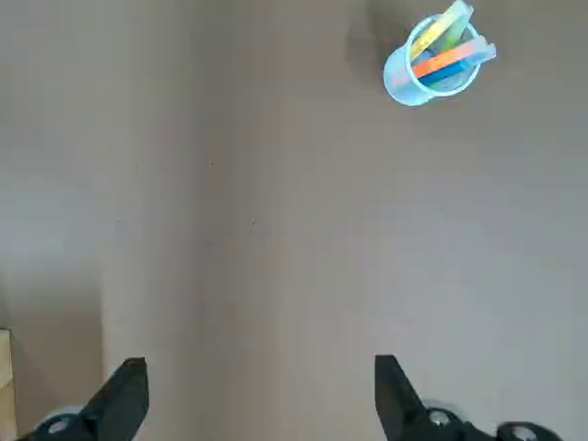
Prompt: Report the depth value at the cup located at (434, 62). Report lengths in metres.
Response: 0.467

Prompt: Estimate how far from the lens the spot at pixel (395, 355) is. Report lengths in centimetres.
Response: 59.2

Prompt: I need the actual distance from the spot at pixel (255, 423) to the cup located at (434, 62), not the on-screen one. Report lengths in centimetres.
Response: 56.8

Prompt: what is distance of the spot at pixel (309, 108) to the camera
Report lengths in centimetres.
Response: 53.5

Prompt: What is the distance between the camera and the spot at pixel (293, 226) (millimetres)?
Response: 555

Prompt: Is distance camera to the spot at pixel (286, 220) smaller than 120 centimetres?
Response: Yes

